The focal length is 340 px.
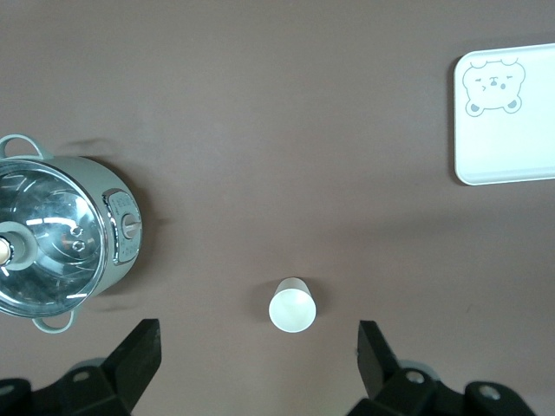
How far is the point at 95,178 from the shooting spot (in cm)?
52.0

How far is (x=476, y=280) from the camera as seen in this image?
0.616 m

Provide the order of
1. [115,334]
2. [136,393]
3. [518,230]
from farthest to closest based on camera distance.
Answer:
[115,334] > [518,230] > [136,393]

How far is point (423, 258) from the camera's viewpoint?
2.014 ft

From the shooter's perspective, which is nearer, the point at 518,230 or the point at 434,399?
the point at 434,399

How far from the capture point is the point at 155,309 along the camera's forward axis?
25.48 inches

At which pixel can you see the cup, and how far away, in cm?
[292, 304], 55.0 cm

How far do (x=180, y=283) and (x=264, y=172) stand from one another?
0.264 meters

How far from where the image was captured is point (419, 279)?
0.620 m

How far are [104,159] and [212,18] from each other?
1.023 ft

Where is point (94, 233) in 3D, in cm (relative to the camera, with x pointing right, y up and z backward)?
(-31.4, -3.7, -56.7)

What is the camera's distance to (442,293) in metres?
0.622

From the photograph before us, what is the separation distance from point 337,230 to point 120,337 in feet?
1.555

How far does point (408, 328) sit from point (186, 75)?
2.012 ft

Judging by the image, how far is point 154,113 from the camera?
1.938 feet

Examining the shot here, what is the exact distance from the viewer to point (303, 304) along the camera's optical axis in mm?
548

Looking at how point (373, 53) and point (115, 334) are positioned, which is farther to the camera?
point (115, 334)

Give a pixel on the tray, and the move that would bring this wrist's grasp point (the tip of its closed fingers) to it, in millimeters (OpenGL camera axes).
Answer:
[507, 113], offset (399, 231, -404)

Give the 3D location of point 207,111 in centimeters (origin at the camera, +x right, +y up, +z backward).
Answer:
(-12.7, 17.6, -58.7)
